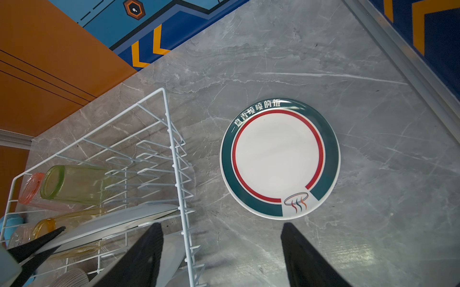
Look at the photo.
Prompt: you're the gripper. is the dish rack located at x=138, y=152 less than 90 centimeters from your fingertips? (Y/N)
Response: Y

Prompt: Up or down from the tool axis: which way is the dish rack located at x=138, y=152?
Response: down

